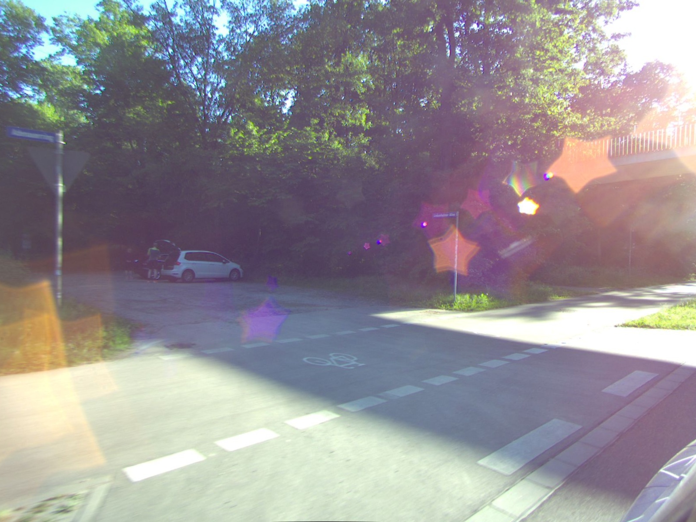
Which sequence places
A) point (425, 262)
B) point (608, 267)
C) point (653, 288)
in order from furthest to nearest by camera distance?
point (608, 267) → point (653, 288) → point (425, 262)

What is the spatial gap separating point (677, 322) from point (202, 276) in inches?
726

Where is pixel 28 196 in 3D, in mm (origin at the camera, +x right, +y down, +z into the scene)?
(-24502, -4731, 31905)

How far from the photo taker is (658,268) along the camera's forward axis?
35741mm

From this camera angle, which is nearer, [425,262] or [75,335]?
[75,335]

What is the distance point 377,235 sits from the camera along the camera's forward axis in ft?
61.9

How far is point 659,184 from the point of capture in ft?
112

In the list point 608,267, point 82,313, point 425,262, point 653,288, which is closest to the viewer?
point 82,313

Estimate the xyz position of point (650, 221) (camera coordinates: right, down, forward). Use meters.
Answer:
(22.39, -2.84, 33.12)

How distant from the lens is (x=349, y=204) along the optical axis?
21.5m

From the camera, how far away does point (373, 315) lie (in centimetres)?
1101

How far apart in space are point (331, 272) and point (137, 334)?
44.1 ft

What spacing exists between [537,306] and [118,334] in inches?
467

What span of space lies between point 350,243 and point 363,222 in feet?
4.27

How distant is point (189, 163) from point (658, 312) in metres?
22.2

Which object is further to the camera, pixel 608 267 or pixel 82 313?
pixel 608 267

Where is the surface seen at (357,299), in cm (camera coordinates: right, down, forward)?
(30, 123, 1448)

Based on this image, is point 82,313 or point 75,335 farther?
point 82,313

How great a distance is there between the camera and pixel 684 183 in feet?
108

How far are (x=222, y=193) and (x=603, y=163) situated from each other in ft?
59.0

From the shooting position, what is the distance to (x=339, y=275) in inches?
796

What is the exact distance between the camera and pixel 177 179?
27.8 m

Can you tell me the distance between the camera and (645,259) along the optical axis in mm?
36213
